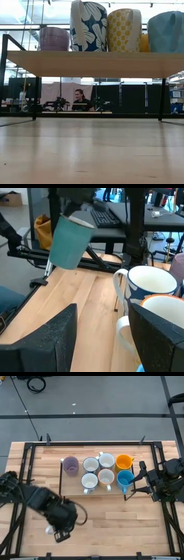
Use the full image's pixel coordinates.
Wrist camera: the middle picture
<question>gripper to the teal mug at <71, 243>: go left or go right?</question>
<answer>left</answer>
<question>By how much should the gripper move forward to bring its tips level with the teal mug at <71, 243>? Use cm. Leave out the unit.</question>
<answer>30.6</answer>
